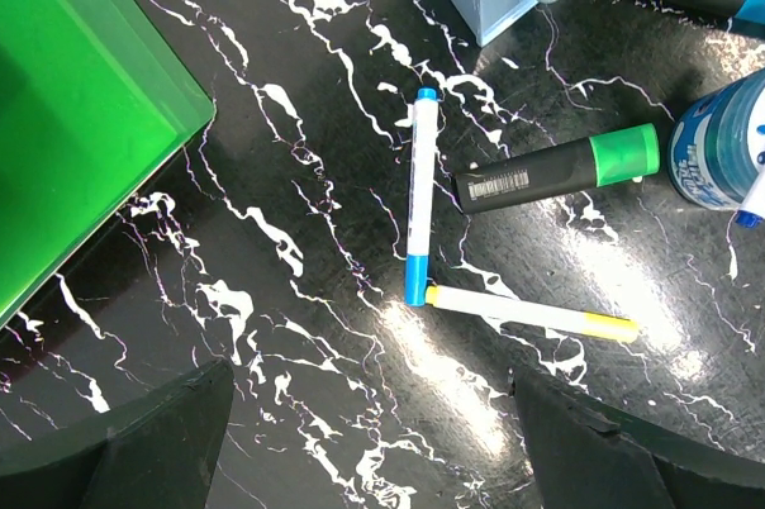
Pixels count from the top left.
side offset the yellow-capped marker near (503, 309) - 7.4 centimeters right
claw tip to the blue-capped marker near (424, 110) distance - 18.3 centimeters
the green cap observed depth - 25.7 centimeters
the yellow-capped marker near (503, 309) distance to camera - 29.4 centimeters
lateral correction for the green cap - 13.1 centimeters right
